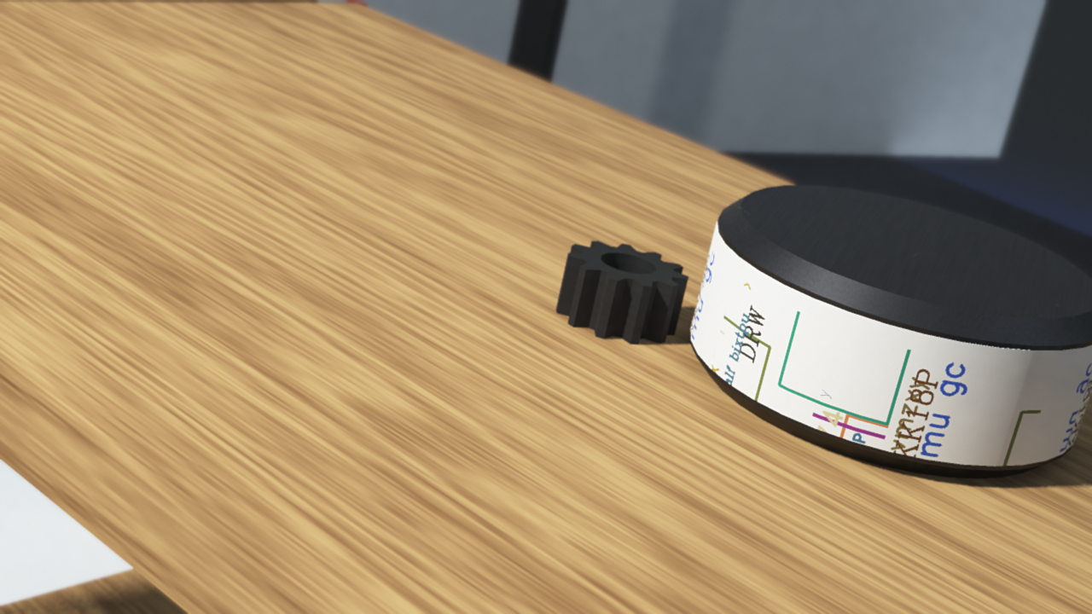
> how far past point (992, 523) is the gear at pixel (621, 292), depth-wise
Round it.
About 5 cm
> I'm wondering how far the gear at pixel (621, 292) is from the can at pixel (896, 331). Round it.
About 7 cm
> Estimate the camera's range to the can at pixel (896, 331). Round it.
About 32 cm
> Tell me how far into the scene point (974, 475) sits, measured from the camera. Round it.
About 34 cm
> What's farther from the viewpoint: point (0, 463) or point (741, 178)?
Point (0, 463)
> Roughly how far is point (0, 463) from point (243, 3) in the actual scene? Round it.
About 28 cm
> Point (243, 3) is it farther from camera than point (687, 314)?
Yes
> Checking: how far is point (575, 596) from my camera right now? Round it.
About 27 cm
